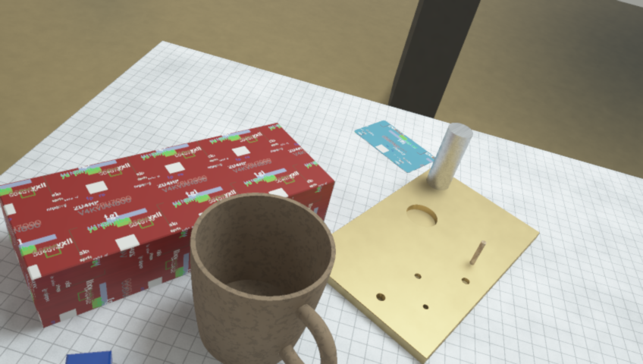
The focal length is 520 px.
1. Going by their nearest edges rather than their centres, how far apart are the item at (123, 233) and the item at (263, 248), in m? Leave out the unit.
0.018
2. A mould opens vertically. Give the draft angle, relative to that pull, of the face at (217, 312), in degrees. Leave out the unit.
4
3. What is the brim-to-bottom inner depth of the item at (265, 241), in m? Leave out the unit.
0.080
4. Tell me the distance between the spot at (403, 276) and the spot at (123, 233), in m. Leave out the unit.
0.220
